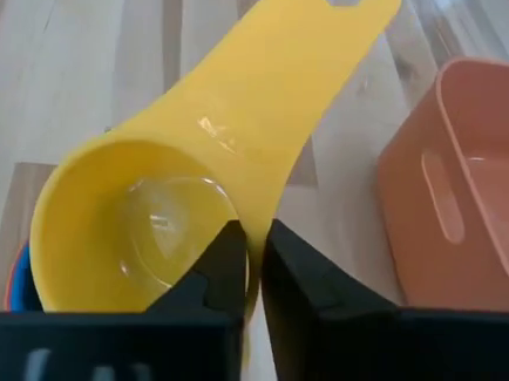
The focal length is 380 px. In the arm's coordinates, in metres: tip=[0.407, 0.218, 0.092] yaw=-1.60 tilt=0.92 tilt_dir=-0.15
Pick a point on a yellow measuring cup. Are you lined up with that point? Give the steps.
Yellow measuring cup: at (140, 229)
Where the gripper would land if lowered straight down: (206, 308)
Gap right in the image ≈ -0.032 m
Gap up in the image ≈ 0.007 m
Image right, in the arm's axes = (cos(yaw), sin(yaw)) = (cos(-1.60), sin(-1.60)) = (-0.029, -1.000)
Image up, in the arm's axes = (-sin(yaw), cos(yaw)) = (1.000, -0.029)
Move = gap right × image right + gap up × image up = -0.032 × (-0.029, -1.000) + 0.007 × (1.000, -0.029) = (0.008, 0.032) m
Goal = tip + move = (0.407, 0.218) + (0.008, 0.032) = (0.415, 0.250) m
Length of the move = √(0.008² + 0.032²) = 0.033 m
Lined up (within 0.02 m)? 0.033 ≥ 0.02, so no
